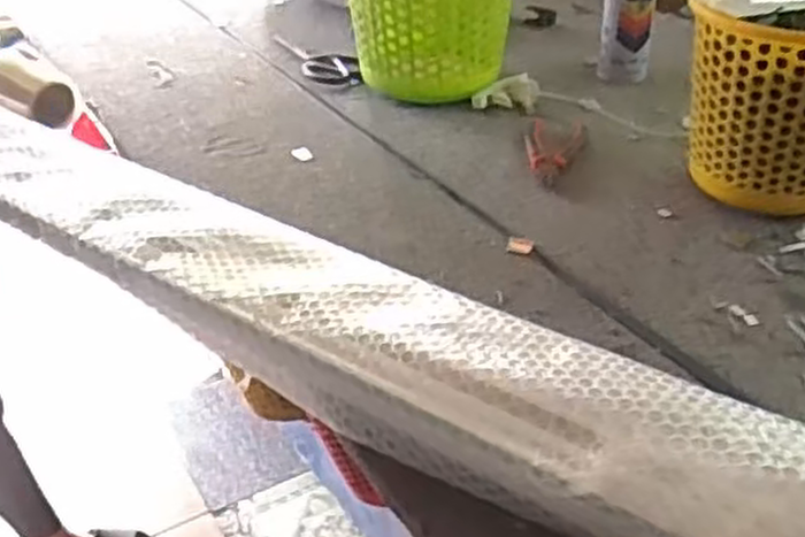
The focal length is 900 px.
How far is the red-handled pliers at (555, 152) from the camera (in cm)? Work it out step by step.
Edges: (547, 119), (547, 187)
Real size parallel to the image plane ≈ 7.6 cm
Size in the image = 187 − 119 = 68 px
Depth = focal length × real size ÷ size in the image = 900 × 7.6 ÷ 68 = 100.6 cm
